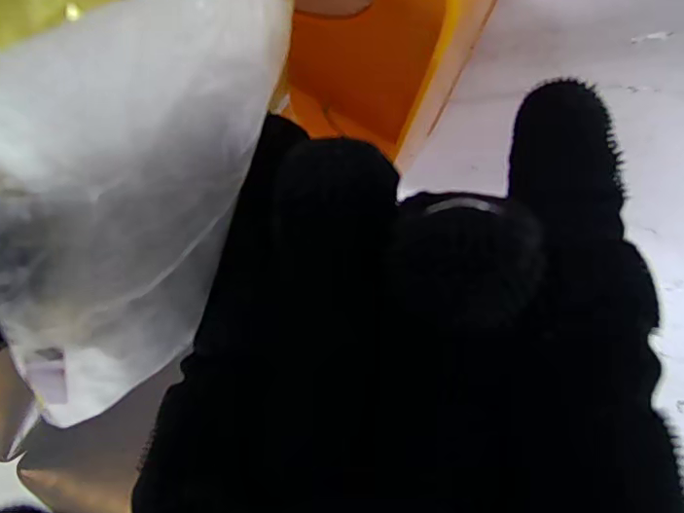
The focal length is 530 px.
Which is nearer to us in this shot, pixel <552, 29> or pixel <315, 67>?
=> Pixel <552, 29>
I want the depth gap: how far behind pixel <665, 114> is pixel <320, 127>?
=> Around 0.087 m
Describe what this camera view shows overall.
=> Black, fuzzy-edged gripper fingers fill much of the lower and middle part of the view. To their left is a whitish, cloudy plastic package, and behind them is something bright orange with raised sides. A pale surface shows on the right.
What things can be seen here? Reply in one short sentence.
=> There are black gripper fingers, a cloudy whitish package, an orange container-like object, a shiny brownish item and a pale surface.
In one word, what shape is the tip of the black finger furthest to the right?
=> Rounded
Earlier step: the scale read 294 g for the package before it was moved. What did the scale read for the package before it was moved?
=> 294 g
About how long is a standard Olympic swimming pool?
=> An Olympic swimming pool is 50 metres long.
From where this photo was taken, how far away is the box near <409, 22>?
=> Around 0.160 m
